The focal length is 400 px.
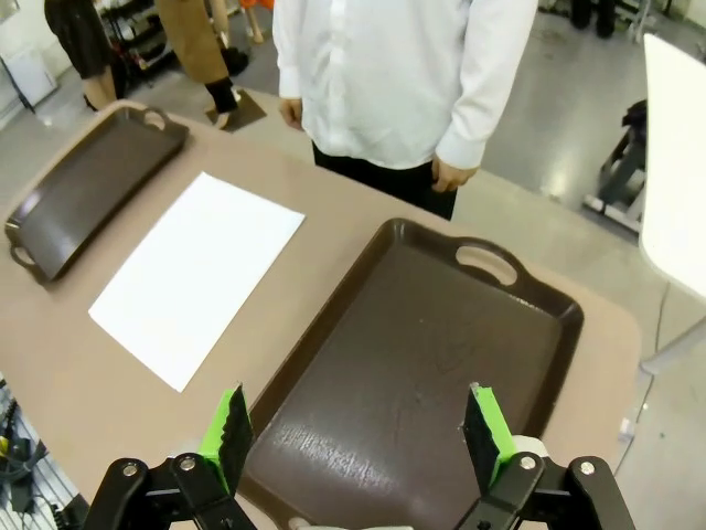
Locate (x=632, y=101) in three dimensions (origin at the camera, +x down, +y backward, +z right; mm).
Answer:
(-1250, -2175, 1992)

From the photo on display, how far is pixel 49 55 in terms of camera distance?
2.465 meters

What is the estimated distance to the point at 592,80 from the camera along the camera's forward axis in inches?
89.33

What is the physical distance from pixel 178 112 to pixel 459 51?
2.219m

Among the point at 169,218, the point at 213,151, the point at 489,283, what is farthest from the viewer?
the point at 213,151

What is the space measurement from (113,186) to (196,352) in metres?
0.400

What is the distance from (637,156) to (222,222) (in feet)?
5.811

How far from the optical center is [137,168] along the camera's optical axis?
653mm

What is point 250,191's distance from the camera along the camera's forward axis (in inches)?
23.77

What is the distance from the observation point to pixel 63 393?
446mm

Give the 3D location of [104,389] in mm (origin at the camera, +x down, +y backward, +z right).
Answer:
(154, -450, -340)

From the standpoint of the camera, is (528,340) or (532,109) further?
(532,109)

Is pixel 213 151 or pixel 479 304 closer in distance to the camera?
pixel 479 304

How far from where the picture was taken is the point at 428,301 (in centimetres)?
48.6

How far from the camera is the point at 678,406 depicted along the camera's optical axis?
1217 millimetres

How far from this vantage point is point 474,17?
0.459 m

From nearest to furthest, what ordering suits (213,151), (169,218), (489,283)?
(489,283) < (169,218) < (213,151)

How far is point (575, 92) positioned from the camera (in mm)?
2176

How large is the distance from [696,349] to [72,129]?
4.024 meters

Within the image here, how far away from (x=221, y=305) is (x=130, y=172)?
1.203ft

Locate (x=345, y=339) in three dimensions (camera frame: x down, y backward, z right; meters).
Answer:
(0.076, -0.466, -0.011)

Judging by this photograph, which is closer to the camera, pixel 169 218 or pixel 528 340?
pixel 528 340

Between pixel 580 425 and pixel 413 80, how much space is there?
0.546 m
